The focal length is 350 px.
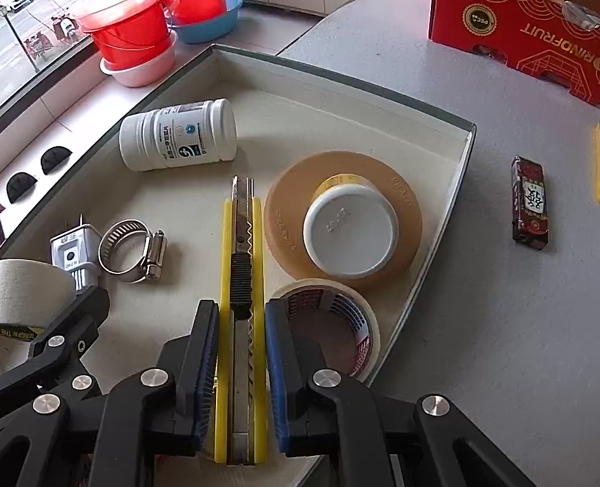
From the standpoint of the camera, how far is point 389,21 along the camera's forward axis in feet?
1.04

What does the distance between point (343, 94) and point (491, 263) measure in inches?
5.59

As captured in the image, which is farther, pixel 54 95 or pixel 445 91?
pixel 54 95

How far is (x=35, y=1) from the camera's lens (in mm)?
818

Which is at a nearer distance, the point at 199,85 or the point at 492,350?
the point at 492,350

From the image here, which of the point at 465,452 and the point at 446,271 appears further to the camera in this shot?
the point at 446,271

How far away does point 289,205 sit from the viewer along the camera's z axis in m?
0.18

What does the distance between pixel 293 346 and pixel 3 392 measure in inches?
3.83

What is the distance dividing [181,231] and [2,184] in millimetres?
1309

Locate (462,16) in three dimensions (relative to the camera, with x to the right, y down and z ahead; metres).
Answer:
(0.163, -0.204, 0.256)

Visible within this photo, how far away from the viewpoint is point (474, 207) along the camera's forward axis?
0.20 m

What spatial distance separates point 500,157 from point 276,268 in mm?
178

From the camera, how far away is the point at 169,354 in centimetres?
9.1

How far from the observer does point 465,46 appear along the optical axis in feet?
0.92

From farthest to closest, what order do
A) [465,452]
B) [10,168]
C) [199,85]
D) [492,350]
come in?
[10,168]
[199,85]
[492,350]
[465,452]

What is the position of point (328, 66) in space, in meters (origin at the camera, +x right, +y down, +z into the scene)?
(0.029, -0.149, 0.274)

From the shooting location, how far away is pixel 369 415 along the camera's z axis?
7.0 cm

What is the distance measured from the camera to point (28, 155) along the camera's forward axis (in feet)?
3.36

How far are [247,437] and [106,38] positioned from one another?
1308 millimetres

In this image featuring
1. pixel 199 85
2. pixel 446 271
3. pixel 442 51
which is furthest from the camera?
pixel 442 51

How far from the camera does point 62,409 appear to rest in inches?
2.32

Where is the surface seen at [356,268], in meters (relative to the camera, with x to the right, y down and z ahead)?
(0.021, 0.009, 0.126)

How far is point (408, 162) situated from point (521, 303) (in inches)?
4.42
